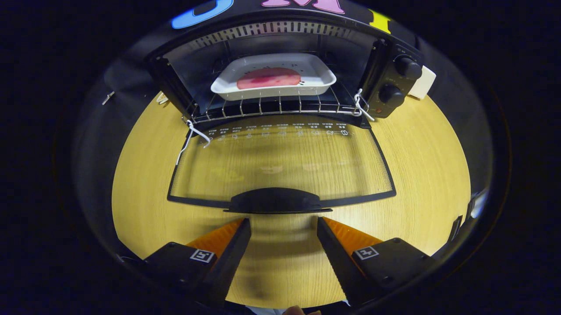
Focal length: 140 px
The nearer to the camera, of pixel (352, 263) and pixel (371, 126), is pixel (352, 263).
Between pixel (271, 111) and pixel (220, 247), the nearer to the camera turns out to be pixel (220, 247).
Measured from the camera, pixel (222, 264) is 6 centimetres away.
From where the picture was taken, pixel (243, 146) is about 21 centimetres away.
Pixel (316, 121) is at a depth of 22 centimetres.
